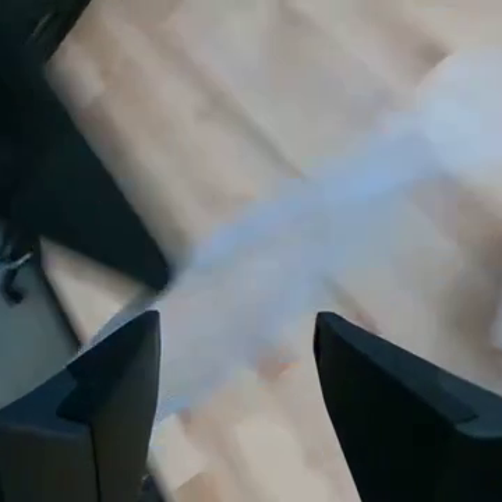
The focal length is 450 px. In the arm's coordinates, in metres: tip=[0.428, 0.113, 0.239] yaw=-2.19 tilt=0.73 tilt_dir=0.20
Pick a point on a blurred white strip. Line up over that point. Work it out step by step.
Blurred white strip: at (303, 237)
Going straight down, the gripper lands at: (405, 312)
Offset right in the image ≈ -0.072 m
Offset up in the image ≈ 0.058 m
Image right, in the arm's axes = (cos(yaw), sin(yaw)) = (cos(-2.19), sin(-2.19)) = (-0.580, -0.814)
Image up, in the arm's axes = (-sin(yaw), cos(yaw)) = (0.814, -0.580)
Move = offset right · image right + offset up · image up = -0.072 · (-0.580, -0.814) + 0.058 · (0.814, -0.580) = (0.089, 0.025) m
Goal = tip + move = (0.428, 0.113) + (0.089, 0.025) = (0.517, 0.138) m
Length of the move = √(0.089² + 0.025²) = 0.092 m
Lined up already (within 0.02 m)? 0.092 ≥ 0.02, so no
